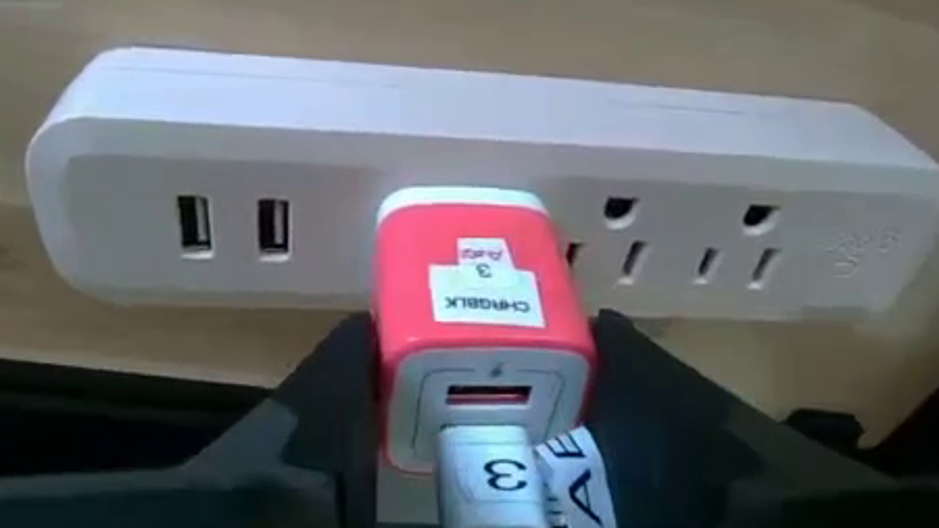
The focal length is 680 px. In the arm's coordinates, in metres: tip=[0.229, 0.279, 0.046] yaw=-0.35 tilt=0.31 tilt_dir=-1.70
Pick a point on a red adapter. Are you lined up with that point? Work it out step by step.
Red adapter: at (476, 332)
Spot straight below the gripper: (498, 347)
Offset right in the image ≈ -0.005 m
Offset up in the image ≈ 0.017 m
Image right, in the arm's axes = (cos(yaw), sin(yaw)) = (cos(-0.35), sin(-0.35)) = (0.939, -0.343)
Image up, in the arm's axes = (-sin(yaw), cos(yaw)) = (0.343, 0.939)
Move = offset right · image right + offset up · image up = -0.005 · (0.939, -0.343) + 0.017 · (0.343, 0.939) = (0.001, 0.018) m
Target = tip + move = (0.229, 0.279) + (0.001, 0.018) = (0.230, 0.297) m
Length of the move = √(0.001² + 0.018²) = 0.018 m
Lined up (within 0.02 m)? 0.018 < 0.02, so yes
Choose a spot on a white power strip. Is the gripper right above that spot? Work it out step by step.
White power strip: at (182, 168)
Spot straight below the gripper: (498, 347)
Offset right in the image ≈ -0.048 m
Offset up in the image ≈ 0.025 m
Image right, in the arm's axes = (cos(yaw), sin(yaw)) = (cos(-0.35), sin(-0.35)) = (0.939, -0.343)
Image up, in the arm's axes = (-sin(yaw), cos(yaw)) = (0.343, 0.939)
Move = offset right · image right + offset up · image up = -0.048 · (0.939, -0.343) + 0.025 · (0.343, 0.939) = (-0.036, 0.040) m
Target = tip + move = (0.229, 0.279) + (-0.036, 0.040) = (0.193, 0.319) m
Length of the move = √((-0.036)² + 0.040²) = 0.054 m
Lined up (within 0.02 m)? 0.054 ≥ 0.02, so no
